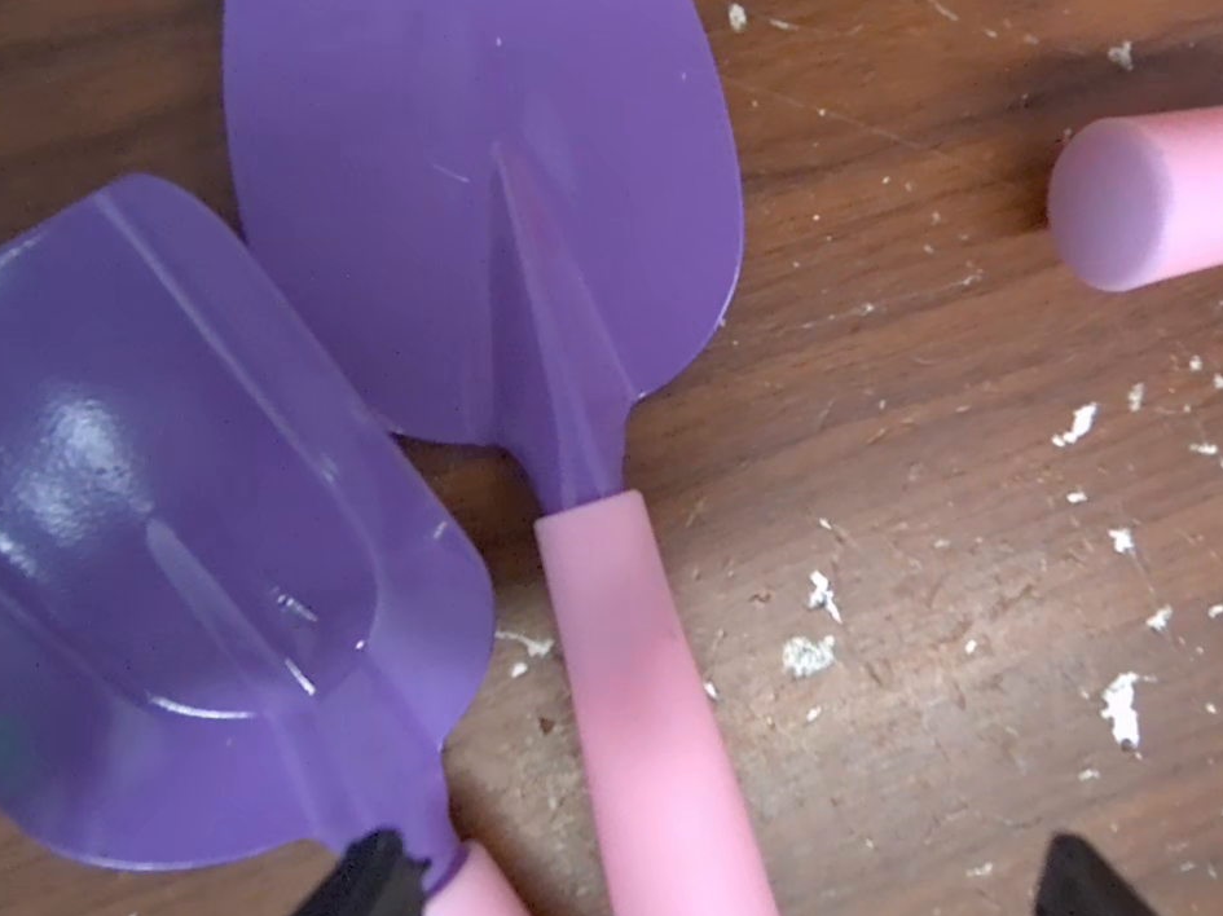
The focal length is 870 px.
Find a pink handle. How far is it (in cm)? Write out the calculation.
Pixel: (691, 895)
Edge pixels: (595, 816), (734, 775)
Apparent size = √((734 - 595)² + (816 - 775)²) = 145 px
Actual size ≈ 2.1 cm
Distance = focal length · actual size / apparent size = 870 · 2.1 / 145 = 12.6 cm
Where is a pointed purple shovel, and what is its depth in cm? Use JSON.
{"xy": [484, 163], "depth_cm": 12.9}
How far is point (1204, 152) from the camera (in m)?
0.13
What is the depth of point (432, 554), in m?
0.13
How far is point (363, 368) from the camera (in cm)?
12.9
